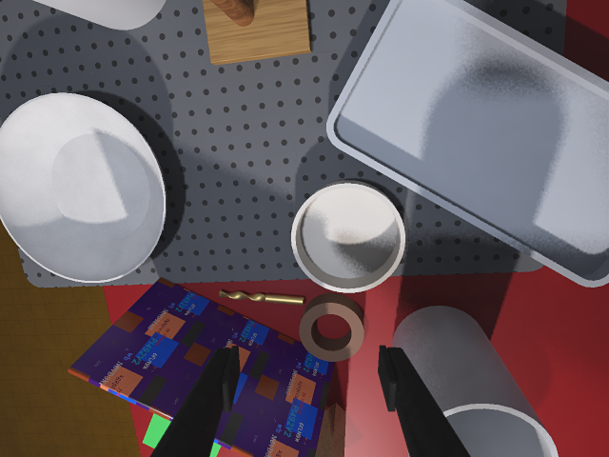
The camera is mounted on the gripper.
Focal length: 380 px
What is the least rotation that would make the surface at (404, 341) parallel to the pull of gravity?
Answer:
0 degrees
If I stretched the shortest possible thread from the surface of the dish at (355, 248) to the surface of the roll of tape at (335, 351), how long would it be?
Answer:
1 centimeter
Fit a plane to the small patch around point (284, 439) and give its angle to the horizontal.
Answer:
76 degrees
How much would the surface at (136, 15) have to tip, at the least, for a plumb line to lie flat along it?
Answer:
2 degrees
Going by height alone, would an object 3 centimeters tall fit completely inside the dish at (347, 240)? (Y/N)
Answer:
N
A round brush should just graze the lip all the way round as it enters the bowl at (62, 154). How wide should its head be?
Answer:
14 centimeters
